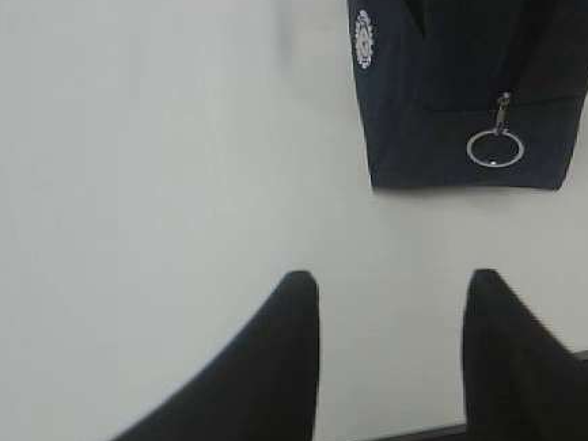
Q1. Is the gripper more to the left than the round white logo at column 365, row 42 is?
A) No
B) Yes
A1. A)

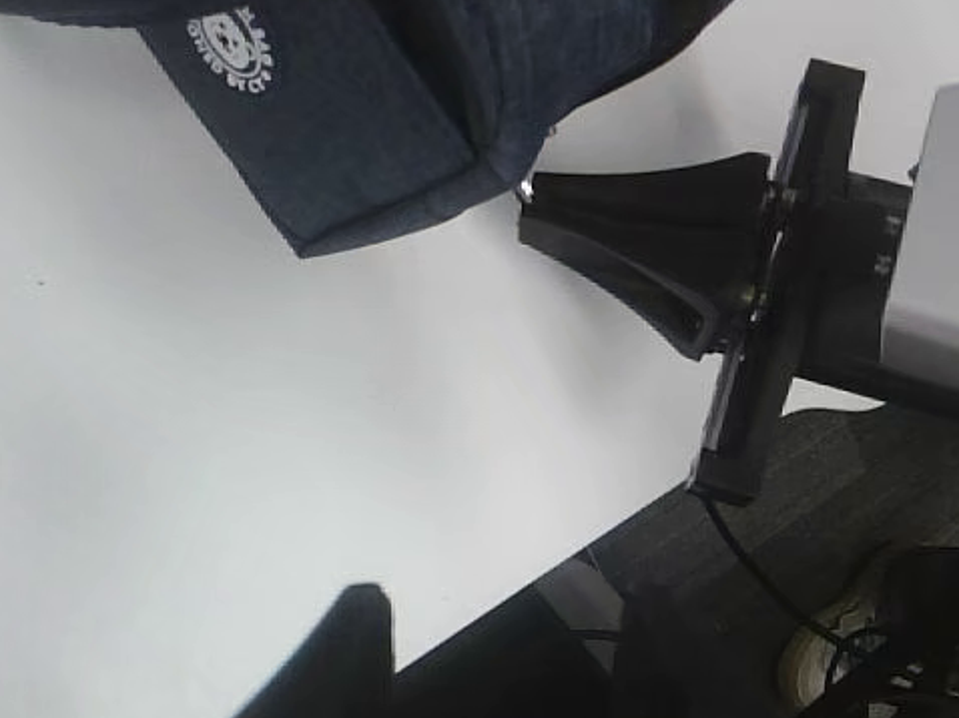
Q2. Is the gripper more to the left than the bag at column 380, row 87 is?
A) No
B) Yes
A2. A)

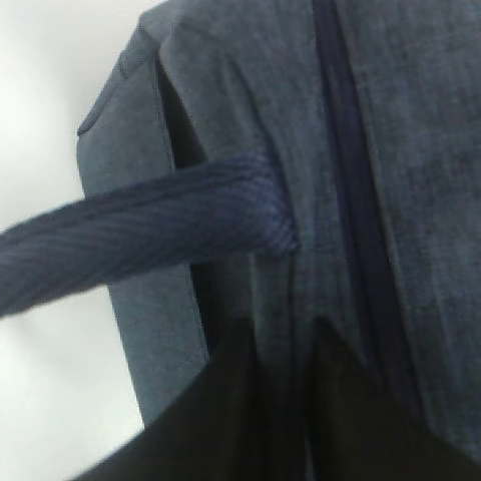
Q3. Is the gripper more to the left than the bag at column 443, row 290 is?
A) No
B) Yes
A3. B)

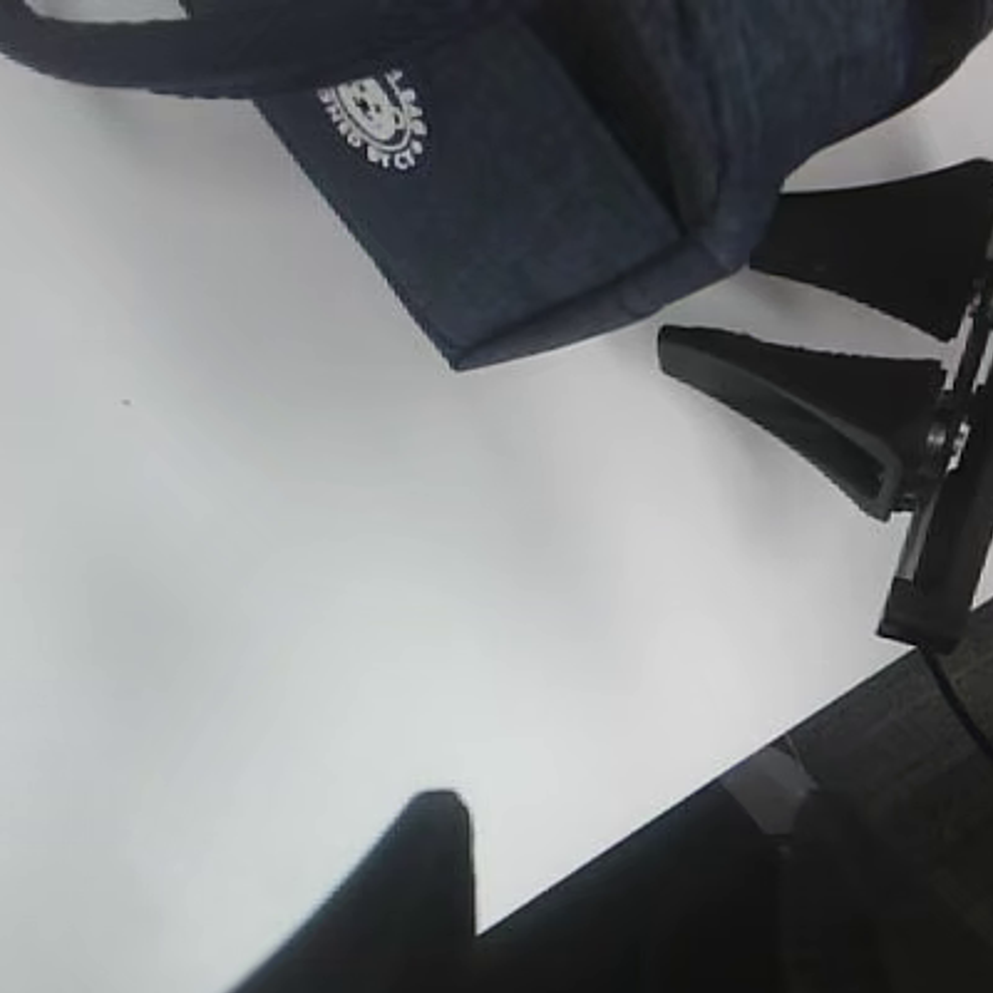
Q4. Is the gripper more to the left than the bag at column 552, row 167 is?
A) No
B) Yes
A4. A)

